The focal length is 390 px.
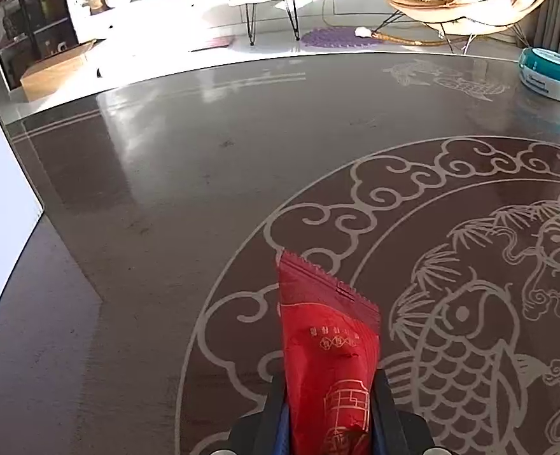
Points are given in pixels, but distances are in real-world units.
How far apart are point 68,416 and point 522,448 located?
0.546 ft

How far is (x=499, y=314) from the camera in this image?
0.135 meters

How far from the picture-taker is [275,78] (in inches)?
13.30

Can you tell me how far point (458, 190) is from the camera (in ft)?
0.635

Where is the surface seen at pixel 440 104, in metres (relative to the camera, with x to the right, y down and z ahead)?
(0.119, -0.098, 0.274)

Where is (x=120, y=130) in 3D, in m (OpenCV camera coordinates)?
(-0.133, -0.084, 0.304)

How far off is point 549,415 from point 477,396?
2.9cm

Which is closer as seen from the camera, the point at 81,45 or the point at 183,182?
the point at 183,182

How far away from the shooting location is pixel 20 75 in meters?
2.533

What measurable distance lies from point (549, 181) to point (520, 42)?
2570 millimetres

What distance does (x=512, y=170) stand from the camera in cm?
20.4

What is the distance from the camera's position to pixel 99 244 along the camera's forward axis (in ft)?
0.646

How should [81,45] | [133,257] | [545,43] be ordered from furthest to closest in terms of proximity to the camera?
[81,45] → [545,43] → [133,257]

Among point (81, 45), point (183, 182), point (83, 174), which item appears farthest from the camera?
point (81, 45)

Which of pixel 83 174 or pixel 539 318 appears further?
pixel 83 174

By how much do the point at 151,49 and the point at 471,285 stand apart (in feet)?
9.152

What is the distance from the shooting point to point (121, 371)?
0.138 meters

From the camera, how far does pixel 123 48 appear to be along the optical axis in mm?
2403

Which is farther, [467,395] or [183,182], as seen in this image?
[183,182]

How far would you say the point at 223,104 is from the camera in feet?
1.001

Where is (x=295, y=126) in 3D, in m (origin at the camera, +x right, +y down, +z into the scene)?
(0.009, -0.069, 0.262)

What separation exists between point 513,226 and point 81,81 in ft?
8.902

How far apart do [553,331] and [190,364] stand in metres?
0.144
